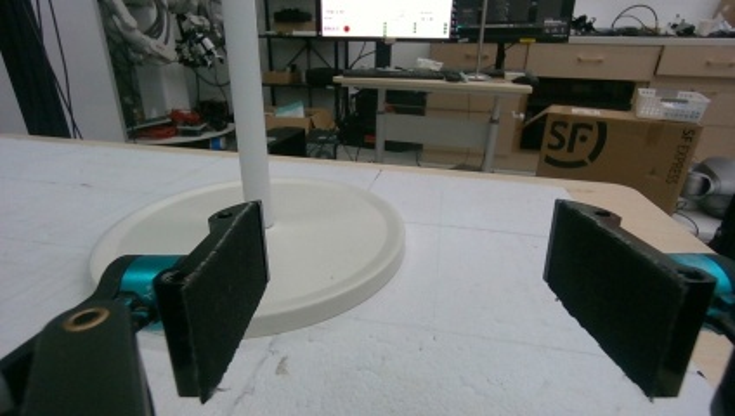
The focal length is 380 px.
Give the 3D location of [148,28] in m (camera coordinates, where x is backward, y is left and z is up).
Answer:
(-2.526, 1.483, 1.208)

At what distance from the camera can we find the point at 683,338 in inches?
2.45

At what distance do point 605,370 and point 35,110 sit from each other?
1.482 meters

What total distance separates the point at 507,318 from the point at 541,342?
21 millimetres

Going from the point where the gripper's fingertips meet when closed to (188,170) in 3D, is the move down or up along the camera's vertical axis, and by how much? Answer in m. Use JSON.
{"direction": "up", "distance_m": 0.047}

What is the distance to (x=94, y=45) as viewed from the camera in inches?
80.52

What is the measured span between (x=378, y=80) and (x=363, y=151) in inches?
47.19

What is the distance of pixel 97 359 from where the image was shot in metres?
0.046

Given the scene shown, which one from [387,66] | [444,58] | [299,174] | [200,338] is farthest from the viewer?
[444,58]

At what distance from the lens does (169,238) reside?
0.824ft

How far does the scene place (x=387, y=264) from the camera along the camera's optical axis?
227mm

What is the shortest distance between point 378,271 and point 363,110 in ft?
8.716

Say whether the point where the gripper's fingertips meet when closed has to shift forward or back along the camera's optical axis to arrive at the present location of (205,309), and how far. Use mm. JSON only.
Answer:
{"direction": "back", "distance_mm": 47}

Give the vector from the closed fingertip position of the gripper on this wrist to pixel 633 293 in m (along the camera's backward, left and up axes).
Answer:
(0.042, -0.041, -0.010)

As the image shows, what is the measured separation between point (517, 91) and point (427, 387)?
141.7cm

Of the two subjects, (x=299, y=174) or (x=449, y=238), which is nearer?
(x=449, y=238)

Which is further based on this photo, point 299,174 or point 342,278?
point 299,174

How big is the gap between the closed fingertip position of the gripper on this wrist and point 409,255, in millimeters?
151

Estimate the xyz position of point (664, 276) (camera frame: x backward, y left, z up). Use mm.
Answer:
(-63, -50, -12)

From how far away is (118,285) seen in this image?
0.230ft

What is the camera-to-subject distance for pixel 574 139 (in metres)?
1.500

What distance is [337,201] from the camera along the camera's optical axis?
1.022 ft

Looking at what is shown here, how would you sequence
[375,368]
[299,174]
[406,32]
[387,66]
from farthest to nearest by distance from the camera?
[387,66]
[406,32]
[299,174]
[375,368]

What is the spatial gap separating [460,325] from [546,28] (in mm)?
1777

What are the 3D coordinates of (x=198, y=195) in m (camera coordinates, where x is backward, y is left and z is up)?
(-0.320, 0.144, 0.010)

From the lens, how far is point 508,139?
2357 mm
